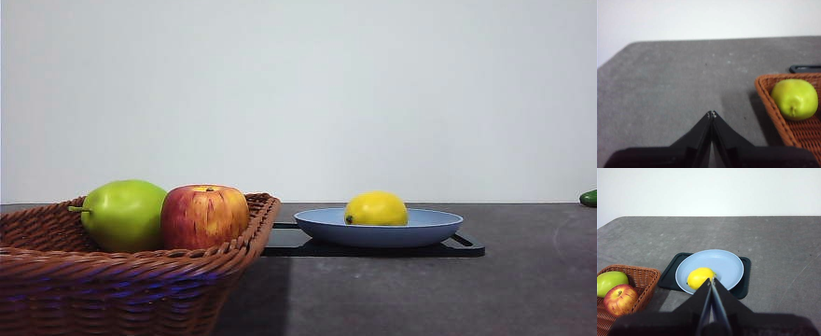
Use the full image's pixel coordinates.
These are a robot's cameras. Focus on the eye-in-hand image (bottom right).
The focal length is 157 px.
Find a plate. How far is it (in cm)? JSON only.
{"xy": [725, 264], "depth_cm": 50.0}
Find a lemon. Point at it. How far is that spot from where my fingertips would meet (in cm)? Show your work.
Where the fingertips would meet: at (713, 289), depth ~ 12.3 cm
Lemon: at (699, 276), depth ~ 40.4 cm
Forward = object depth - fingertip depth = 40.4 - 12.3 = 28.1 cm
Right of the fingertips ~ -3.3 cm
Down from the fingertips ~ 3.5 cm
Total distance = sqrt(forward**2 + right**2 + down**2) = sqrt(28.1**2 + (-3.3)**2 + 3.5**2) = 28.5 cm
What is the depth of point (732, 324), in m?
0.07
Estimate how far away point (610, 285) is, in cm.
40.4
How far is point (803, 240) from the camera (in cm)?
57.1
